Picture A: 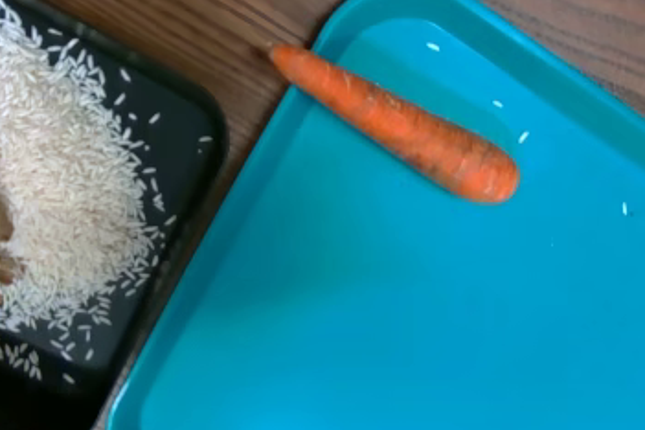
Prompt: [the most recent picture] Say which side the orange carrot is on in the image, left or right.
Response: Right.

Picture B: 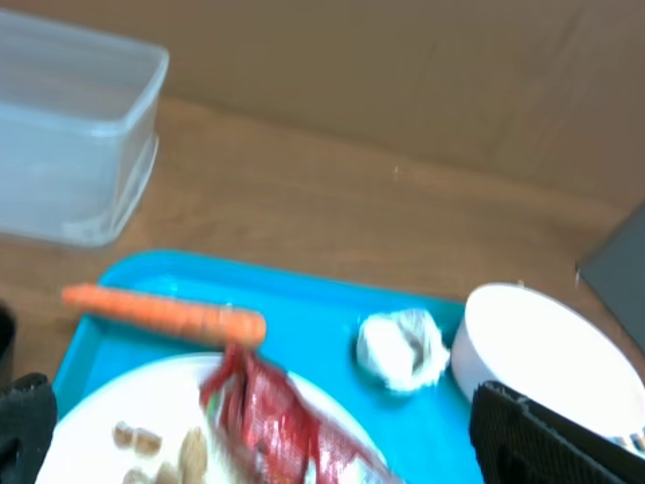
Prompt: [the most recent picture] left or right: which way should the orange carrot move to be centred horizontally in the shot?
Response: Right.

